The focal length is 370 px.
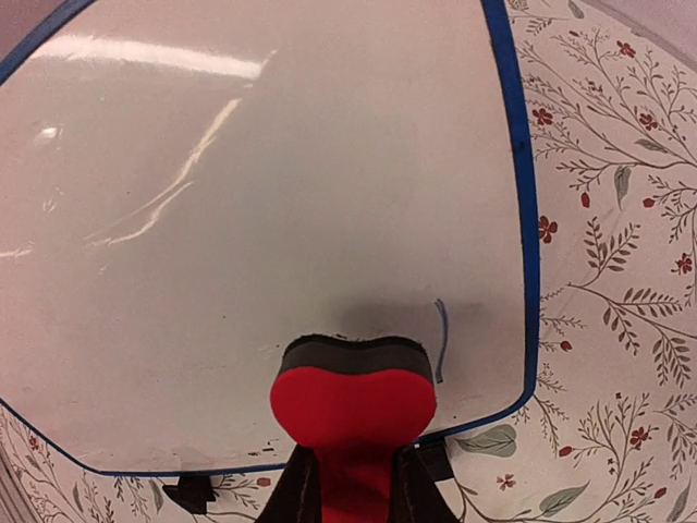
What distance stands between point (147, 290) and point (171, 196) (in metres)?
0.036

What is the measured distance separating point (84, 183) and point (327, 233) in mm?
73

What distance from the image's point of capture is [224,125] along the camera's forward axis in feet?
0.273

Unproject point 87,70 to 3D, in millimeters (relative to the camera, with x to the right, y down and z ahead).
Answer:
(-66, -47, 69)

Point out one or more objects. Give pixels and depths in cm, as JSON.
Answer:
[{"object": "red eraser", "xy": [351, 398], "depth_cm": 7.7}]

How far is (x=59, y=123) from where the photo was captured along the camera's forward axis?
75mm

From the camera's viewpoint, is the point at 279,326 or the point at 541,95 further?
the point at 541,95

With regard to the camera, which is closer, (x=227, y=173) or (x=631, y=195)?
(x=227, y=173)

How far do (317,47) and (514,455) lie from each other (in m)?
0.209

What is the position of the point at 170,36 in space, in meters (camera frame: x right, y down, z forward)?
(-0.042, -0.052, 0.068)

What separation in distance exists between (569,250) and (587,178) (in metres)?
0.052

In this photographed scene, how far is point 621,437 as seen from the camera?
15.9 cm

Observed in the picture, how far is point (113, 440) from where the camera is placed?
0.164m

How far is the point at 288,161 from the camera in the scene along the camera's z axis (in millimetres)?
90

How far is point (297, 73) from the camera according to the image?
78 millimetres

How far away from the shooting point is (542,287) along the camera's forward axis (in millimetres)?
191

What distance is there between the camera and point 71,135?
77 mm

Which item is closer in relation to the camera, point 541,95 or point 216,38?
point 216,38
